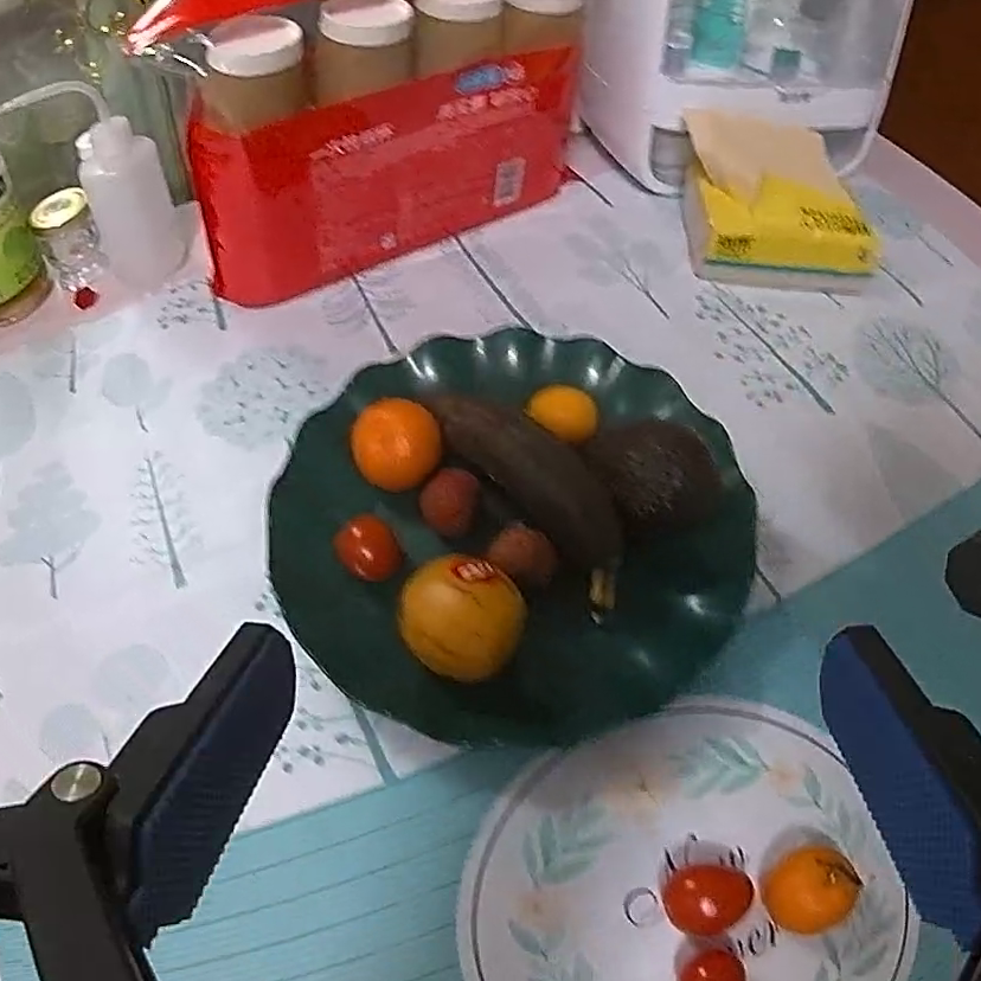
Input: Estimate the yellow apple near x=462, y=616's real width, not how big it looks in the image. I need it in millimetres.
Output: 53 mm
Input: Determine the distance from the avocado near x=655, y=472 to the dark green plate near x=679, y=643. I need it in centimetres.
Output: 8.0 cm
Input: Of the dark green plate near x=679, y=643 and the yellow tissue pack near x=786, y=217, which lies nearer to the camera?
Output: the dark green plate
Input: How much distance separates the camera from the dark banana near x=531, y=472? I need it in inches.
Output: 13.1 in
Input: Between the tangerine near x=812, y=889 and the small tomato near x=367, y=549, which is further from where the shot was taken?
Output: the small tomato
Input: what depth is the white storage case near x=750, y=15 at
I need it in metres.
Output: 0.520 m
